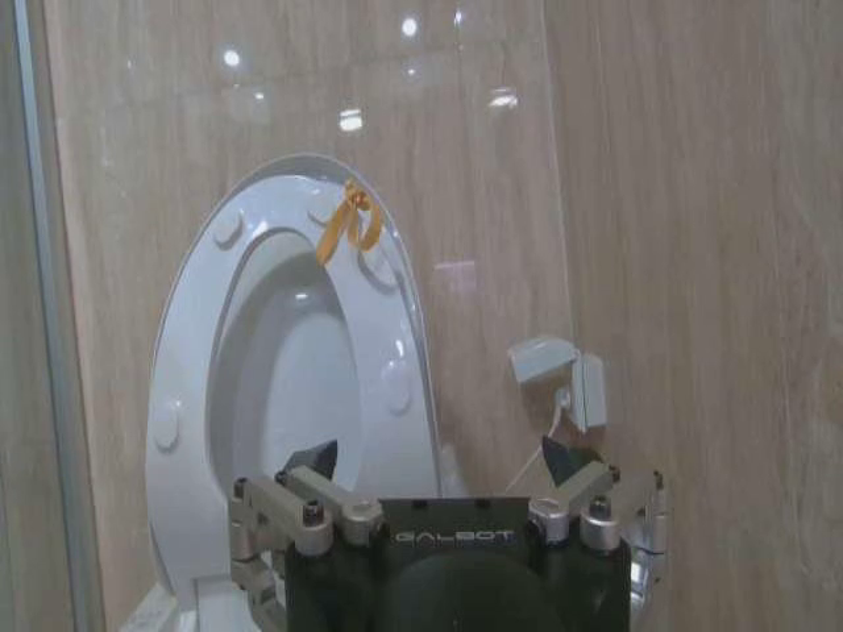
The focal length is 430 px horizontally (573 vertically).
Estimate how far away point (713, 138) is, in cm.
43.5
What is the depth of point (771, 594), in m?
0.409
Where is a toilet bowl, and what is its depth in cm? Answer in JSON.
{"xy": [287, 352], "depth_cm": 63.8}
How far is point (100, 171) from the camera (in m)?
0.920
